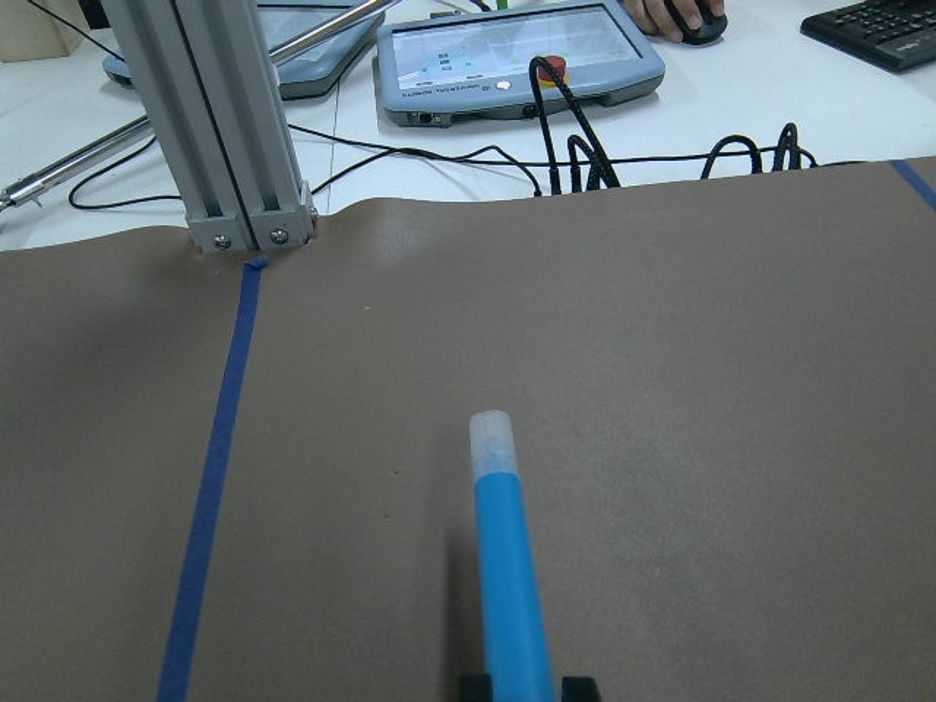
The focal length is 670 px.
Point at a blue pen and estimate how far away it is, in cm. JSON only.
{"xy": [515, 632], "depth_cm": 16.9}
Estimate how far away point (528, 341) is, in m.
0.337
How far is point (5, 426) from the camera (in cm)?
31.9
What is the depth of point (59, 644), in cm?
24.2
